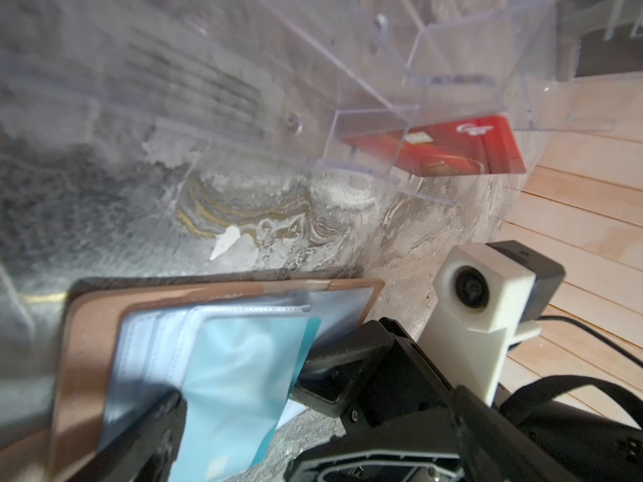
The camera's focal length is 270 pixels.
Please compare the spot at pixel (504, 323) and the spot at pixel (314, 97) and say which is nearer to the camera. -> The spot at pixel (314, 97)
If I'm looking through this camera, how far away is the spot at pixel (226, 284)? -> 3.7 in
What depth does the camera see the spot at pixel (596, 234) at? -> 21.2 in
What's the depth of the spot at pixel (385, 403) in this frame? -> 6.4 in
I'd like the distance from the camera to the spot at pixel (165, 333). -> 3.2 in
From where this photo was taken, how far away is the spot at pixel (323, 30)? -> 3.4 in
